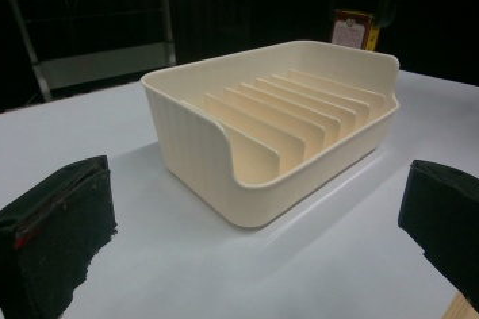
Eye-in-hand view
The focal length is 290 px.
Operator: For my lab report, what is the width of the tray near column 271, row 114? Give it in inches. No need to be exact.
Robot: about 9 in
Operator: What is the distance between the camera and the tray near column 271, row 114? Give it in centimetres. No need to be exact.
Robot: about 27 cm
